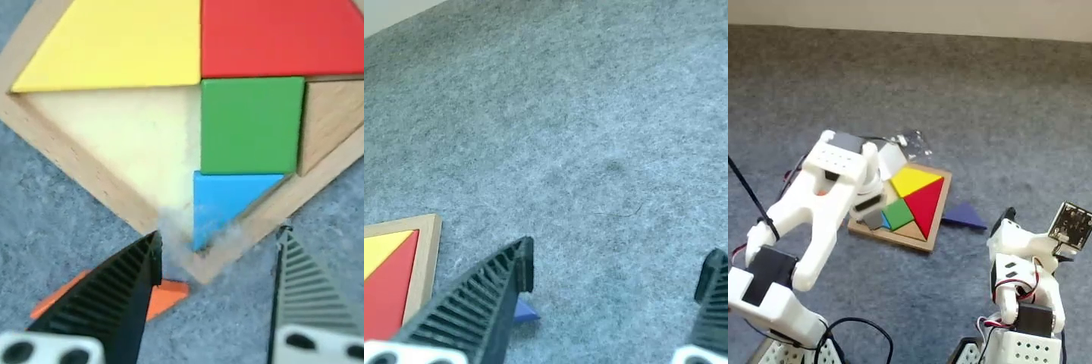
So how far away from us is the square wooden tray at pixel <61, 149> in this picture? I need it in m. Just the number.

0.136

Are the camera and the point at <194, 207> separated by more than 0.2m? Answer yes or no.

No.

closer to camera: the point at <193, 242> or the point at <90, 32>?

point at <90, 32>

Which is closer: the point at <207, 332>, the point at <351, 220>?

point at <351, 220>

